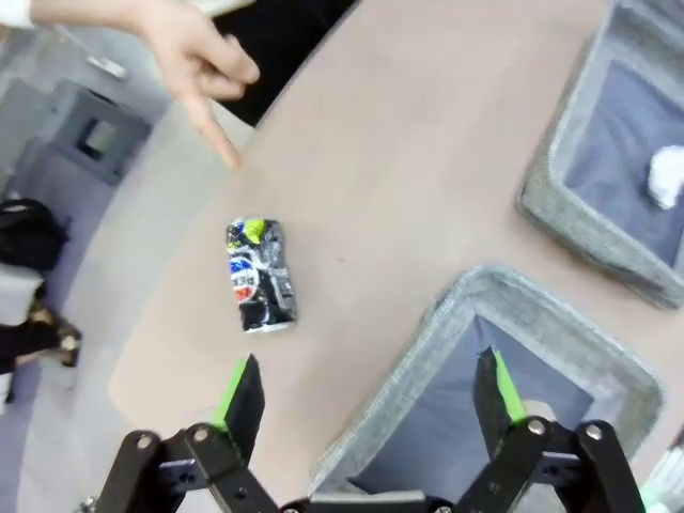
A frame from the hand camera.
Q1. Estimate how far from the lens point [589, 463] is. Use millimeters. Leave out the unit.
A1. 75

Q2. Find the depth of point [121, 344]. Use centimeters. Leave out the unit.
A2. 145.4

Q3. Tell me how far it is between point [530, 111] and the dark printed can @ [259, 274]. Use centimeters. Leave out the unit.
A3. 32.6

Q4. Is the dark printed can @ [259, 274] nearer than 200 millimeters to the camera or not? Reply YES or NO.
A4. NO

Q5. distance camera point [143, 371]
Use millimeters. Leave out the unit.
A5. 414

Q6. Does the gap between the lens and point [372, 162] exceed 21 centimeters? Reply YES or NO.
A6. YES

